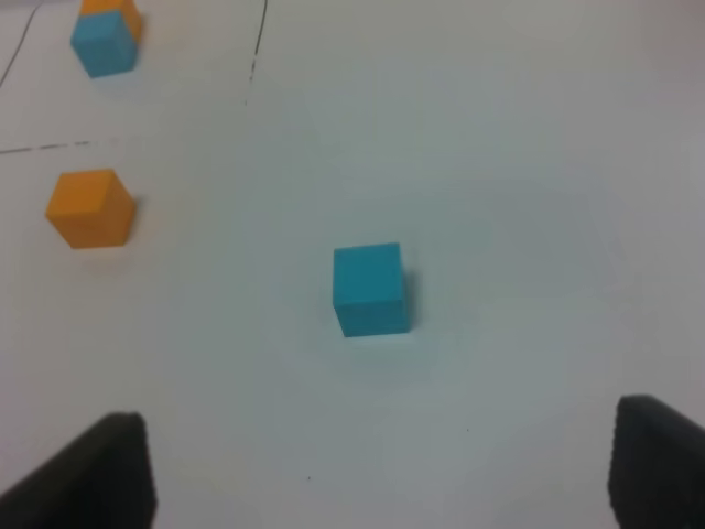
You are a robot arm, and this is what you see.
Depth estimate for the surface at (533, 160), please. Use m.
0.480 m
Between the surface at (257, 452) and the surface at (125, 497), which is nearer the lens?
the surface at (125, 497)
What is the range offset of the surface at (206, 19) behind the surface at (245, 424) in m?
0.256 m
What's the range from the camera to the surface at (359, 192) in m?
0.489 m
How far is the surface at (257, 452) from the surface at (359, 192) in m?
0.200 m
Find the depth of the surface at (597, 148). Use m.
0.477 m
